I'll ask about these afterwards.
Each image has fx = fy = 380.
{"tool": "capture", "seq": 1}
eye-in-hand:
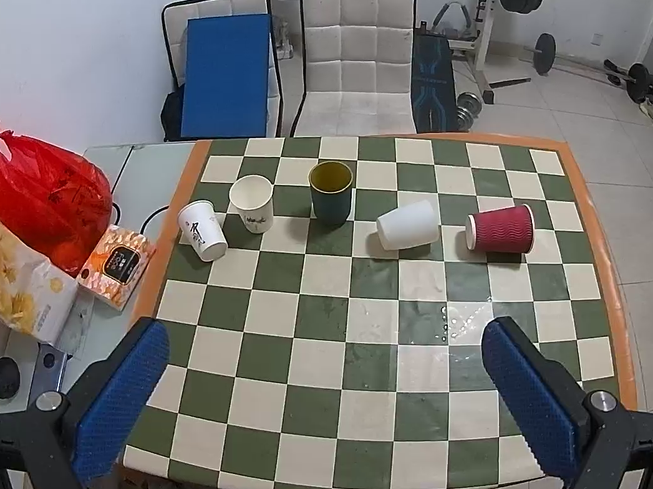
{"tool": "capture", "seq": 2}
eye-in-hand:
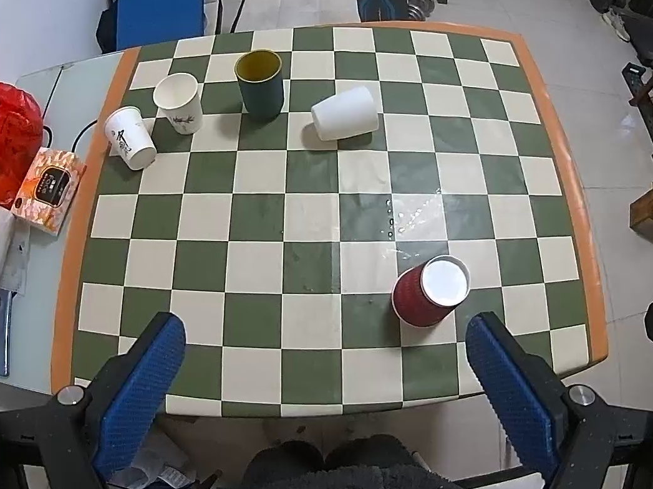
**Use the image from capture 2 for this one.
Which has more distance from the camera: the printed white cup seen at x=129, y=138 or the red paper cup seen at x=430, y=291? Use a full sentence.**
Depth comparison of the red paper cup seen at x=430, y=291 and the printed white cup seen at x=129, y=138: the farther is the printed white cup.

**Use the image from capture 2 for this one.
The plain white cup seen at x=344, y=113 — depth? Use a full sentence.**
Measured from the camera, the plain white cup seen at x=344, y=113 is 55.9 centimeters away.

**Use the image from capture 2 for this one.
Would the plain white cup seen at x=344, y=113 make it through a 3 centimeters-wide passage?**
No.

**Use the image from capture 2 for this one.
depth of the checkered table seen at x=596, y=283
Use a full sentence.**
Looking through the camera, the checkered table seen at x=596, y=283 is about 51.7 centimeters away.

